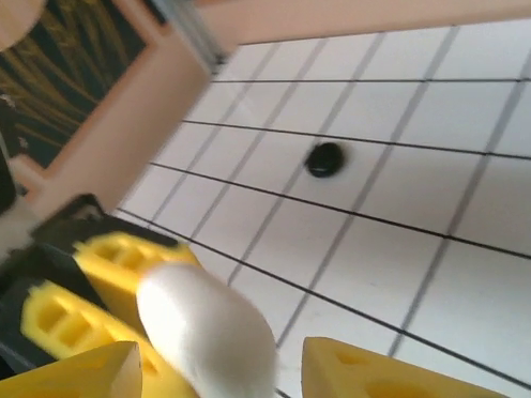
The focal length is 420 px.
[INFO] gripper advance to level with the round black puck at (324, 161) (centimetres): 41
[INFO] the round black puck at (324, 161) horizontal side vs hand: right
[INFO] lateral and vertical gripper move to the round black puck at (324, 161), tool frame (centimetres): right by 13 / down by 11
